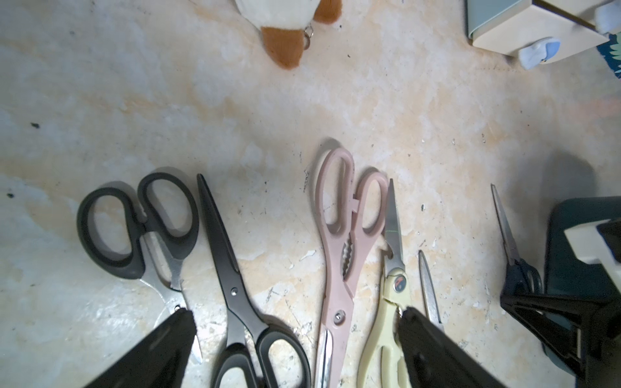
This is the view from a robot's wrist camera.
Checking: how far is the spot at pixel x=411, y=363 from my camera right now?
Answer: around 93 millimeters
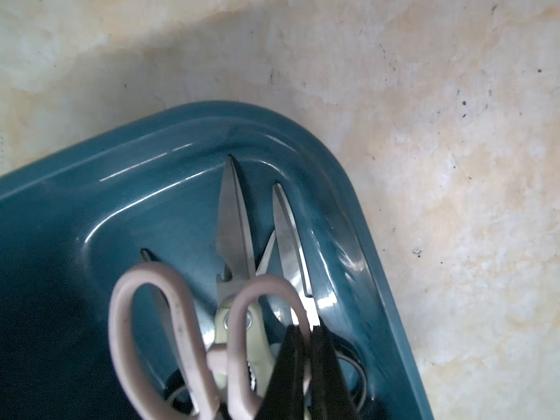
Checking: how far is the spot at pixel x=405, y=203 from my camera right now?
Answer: around 156 millimeters
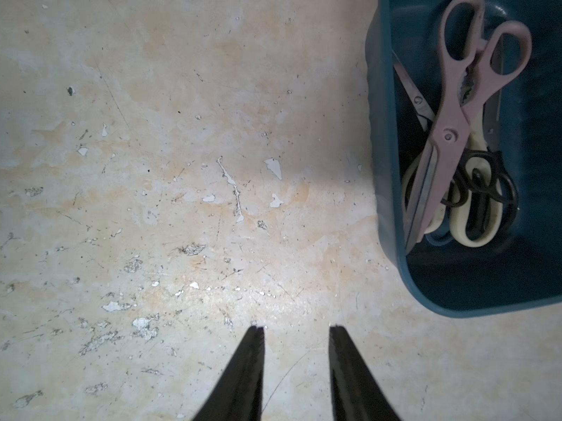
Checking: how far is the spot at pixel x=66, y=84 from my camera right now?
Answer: around 201 millimeters
